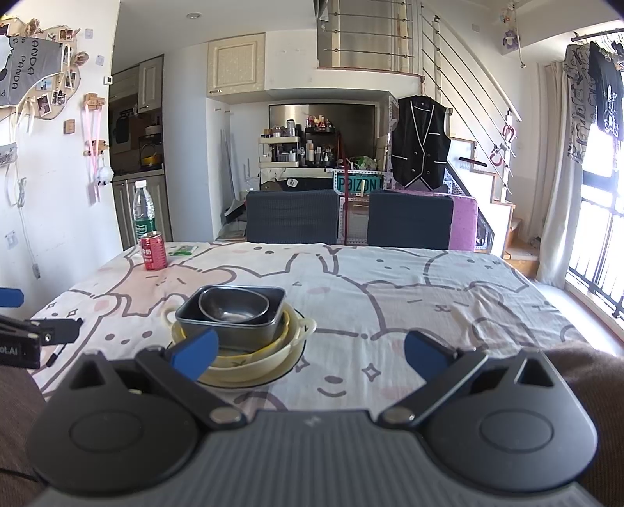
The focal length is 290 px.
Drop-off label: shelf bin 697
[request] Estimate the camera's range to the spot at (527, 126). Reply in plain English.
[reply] I'd estimate 214.6 cm.
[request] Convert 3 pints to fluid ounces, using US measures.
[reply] 48 US fluid ounces
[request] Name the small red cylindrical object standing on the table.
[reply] A drink can
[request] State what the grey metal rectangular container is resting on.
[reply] It is resting on the stacked yellow and cream dishes.
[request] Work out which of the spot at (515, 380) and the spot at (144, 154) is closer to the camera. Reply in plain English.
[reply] The spot at (515, 380) sits closer.
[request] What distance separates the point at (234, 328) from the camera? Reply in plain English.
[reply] 32.1 cm from the camera.
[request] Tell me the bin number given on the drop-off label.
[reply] The drop-off label gives bin number 697.
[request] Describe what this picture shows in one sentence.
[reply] A gripper faces a dining table with a cartoon-patterned cloth, stacked dishes, a bottle and a can, in a home with a staircase behind.
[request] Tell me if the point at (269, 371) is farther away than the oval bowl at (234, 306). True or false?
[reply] false
